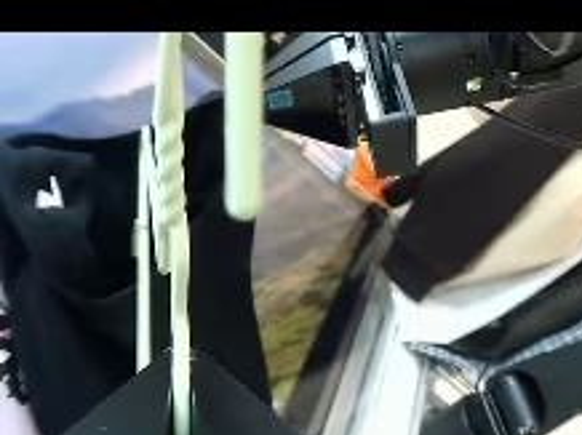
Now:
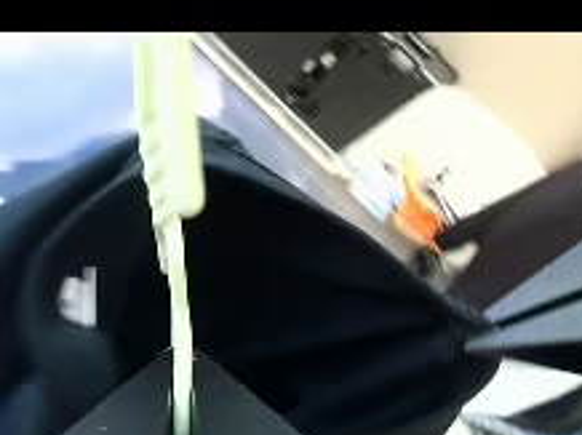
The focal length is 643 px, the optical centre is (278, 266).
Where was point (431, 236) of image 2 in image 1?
[379, 192]
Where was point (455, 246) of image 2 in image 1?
[402, 203]
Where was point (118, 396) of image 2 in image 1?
on the gripper
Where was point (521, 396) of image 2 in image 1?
[466, 323]
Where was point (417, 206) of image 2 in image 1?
[367, 168]
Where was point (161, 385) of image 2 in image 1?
on the gripper
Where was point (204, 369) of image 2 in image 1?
on the gripper
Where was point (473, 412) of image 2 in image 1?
[425, 341]
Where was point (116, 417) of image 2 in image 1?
on the gripper
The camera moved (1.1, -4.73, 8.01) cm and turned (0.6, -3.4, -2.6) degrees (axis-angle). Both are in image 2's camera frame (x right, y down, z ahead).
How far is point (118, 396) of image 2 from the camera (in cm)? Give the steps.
In image 1: it moves with the camera, so can't triangulate
Estimated depth ~ 13.0 cm
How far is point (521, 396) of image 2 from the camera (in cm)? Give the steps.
In image 1: (466, 323)
Lens distortion: small
Without the rotation = (466, 323) rotated by (-0.6, 3.4, 2.6) degrees = (505, 340)
Parallax in y = 340 - 396 = -56 px
Pixels from centre = 340 - 266 = 74 px
Depth = (focal length * move down - pixels from centre * move ahead) / parallax = (643 * (-4.73) - 74 * 8.01) / (-56) = (-3041.39 - 592.74) / (-56) = -3634.13 / (-56) = 64.9 cm
